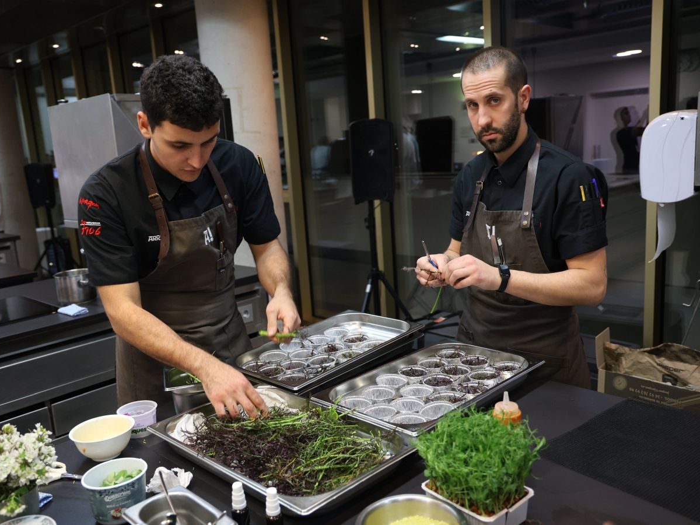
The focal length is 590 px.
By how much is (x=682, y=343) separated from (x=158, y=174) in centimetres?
333

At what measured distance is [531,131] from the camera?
2190 mm

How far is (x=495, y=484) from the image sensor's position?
1051 mm

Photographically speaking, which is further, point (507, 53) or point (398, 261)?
point (398, 261)

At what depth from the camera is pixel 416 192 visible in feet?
16.9

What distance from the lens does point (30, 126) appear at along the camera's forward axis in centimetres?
972

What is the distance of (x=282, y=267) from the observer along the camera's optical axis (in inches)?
91.2

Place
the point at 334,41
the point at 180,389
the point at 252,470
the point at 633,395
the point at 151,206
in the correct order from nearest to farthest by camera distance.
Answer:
the point at 252,470
the point at 180,389
the point at 151,206
the point at 633,395
the point at 334,41

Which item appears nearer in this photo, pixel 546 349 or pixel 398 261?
pixel 546 349

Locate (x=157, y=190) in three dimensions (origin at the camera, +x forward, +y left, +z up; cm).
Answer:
(200, 66, 25)

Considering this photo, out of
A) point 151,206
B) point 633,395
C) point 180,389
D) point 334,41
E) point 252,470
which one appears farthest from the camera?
point 334,41

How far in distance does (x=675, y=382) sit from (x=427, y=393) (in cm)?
190

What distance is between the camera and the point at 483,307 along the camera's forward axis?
226 cm

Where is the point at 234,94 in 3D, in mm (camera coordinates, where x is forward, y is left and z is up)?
(4942, 982, 1426)

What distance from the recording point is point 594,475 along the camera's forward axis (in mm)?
1339

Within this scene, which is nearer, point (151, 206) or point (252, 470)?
point (252, 470)

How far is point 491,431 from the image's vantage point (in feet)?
3.67

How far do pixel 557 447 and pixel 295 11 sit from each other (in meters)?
5.12

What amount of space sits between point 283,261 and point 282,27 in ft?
13.0

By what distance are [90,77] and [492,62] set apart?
756cm

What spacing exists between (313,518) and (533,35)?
12.9 feet

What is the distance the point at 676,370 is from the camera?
2991mm

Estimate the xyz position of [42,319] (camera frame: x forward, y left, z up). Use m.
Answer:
(3.06, 1.63, -0.30)
